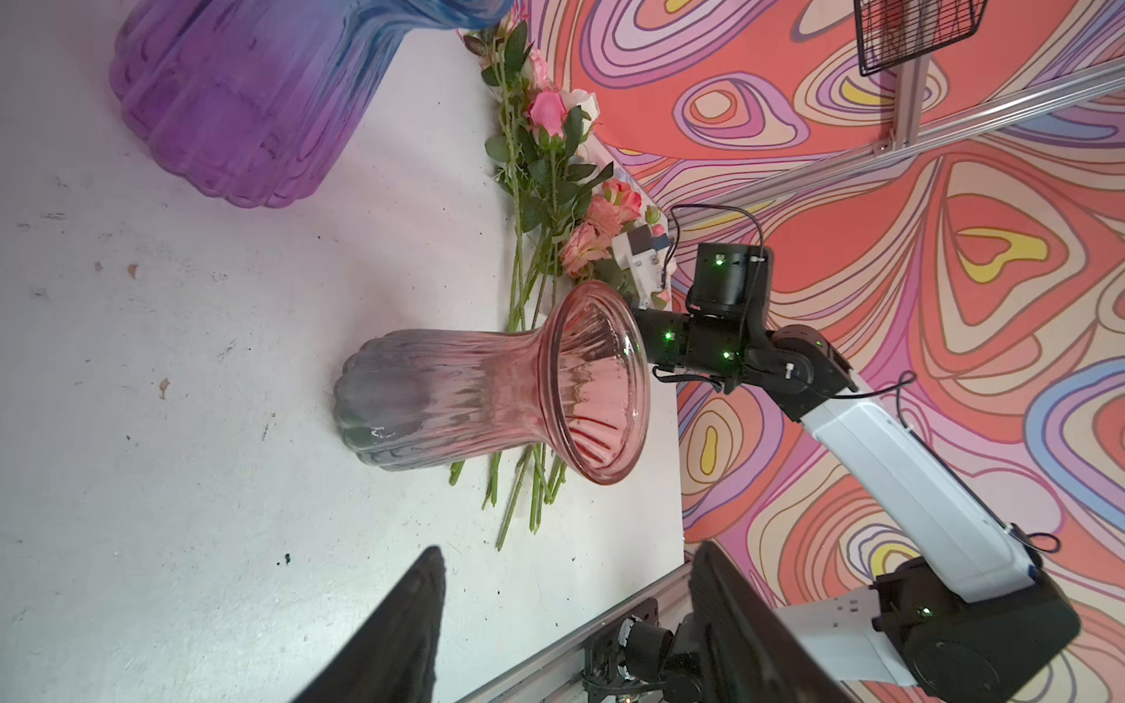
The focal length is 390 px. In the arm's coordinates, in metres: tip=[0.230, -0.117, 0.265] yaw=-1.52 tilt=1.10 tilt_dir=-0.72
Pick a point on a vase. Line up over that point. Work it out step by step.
Vase: at (443, 396)
Spot straight below the gripper: (224, 496)
Offset right in the image ≈ 0.068 m
Offset up in the image ≈ 0.055 m
Image right, in the arm's axes = (cos(yaw), sin(yaw)) = (cos(-1.52), sin(-1.52)) = (0.051, -0.999)
Image up, in the arm's axes = (-sin(yaw), cos(yaw)) = (0.999, 0.051)
Move = offset right · image right + offset up · image up = 0.068 · (0.051, -0.999) + 0.055 · (0.999, 0.051) = (0.058, -0.065) m
New position = tip + move = (0.230, -0.117) + (0.058, -0.065) = (0.288, -0.182) m
Distance to move = √(0.058² + (-0.065)²) = 0.087 m
Lined up before moving (within 0.02 m)? 0.087 ≥ 0.02, so no
